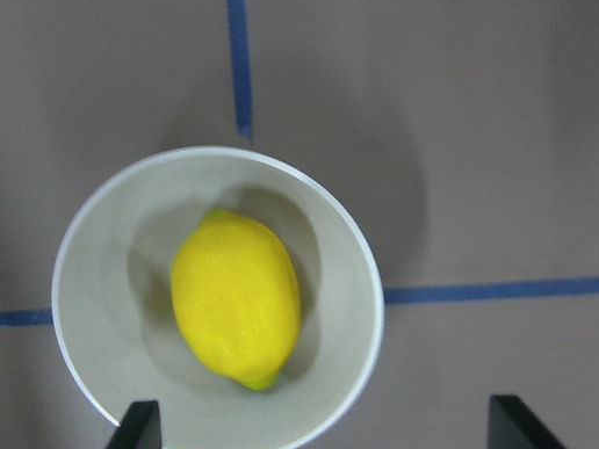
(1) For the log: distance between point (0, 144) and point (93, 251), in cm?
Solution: 10.5
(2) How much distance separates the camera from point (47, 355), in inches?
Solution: 13.0
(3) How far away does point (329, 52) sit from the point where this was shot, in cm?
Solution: 28.6
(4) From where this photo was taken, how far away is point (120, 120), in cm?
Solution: 29.9
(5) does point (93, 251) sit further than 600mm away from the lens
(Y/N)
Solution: N
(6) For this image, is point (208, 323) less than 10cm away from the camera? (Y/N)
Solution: N
